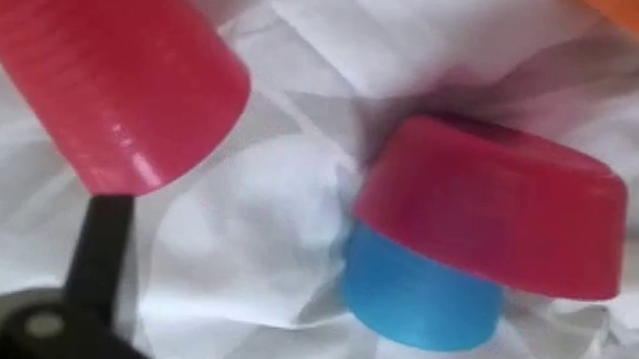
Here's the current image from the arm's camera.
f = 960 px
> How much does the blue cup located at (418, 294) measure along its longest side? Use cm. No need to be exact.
About 7 centimetres.
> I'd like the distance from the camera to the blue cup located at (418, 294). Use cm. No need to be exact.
About 40 centimetres.
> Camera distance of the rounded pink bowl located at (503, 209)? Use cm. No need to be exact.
About 37 centimetres.
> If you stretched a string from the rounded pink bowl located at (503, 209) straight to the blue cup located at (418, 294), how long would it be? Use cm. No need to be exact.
About 5 centimetres.
